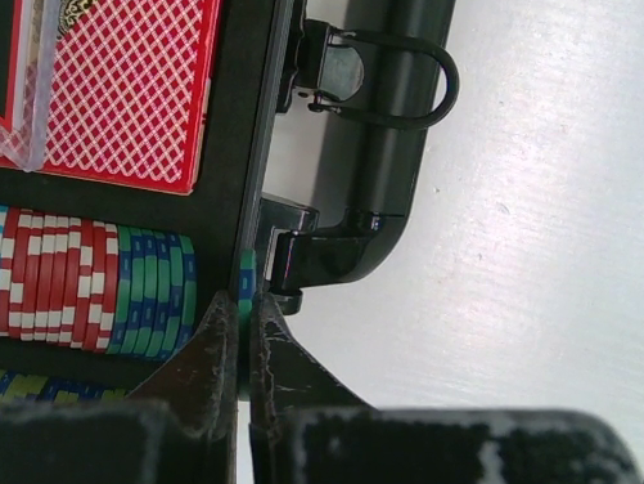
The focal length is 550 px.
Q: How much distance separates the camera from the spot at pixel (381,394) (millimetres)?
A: 231
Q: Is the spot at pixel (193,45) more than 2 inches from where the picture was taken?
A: yes
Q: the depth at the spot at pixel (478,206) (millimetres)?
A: 221
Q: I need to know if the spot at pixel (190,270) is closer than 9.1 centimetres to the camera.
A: no
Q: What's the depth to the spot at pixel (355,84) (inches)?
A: 7.2
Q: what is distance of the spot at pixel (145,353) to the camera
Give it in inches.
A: 6.1
